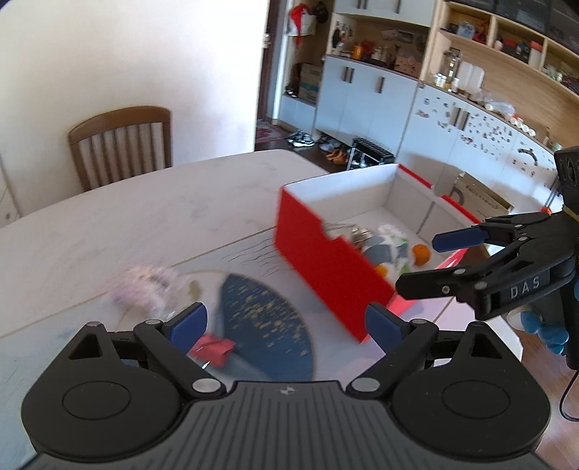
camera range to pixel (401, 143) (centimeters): 191.4
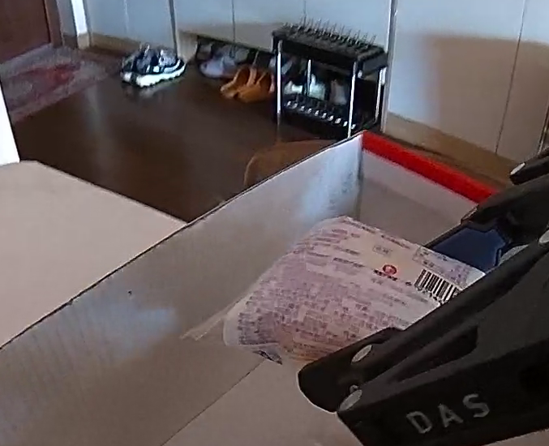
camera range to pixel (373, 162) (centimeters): 28.8
